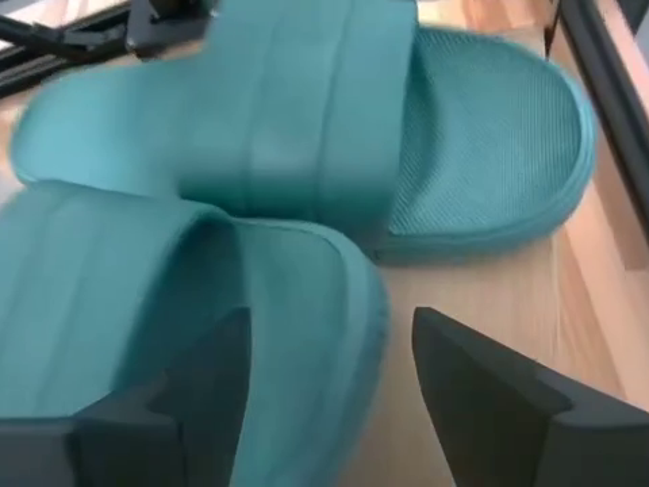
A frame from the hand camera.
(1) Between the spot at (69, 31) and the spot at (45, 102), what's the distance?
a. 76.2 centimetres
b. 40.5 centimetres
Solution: b
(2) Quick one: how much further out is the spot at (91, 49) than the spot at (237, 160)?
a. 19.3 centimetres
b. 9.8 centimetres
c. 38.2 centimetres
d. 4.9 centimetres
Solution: c
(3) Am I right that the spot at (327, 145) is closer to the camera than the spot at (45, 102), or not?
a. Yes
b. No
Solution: a
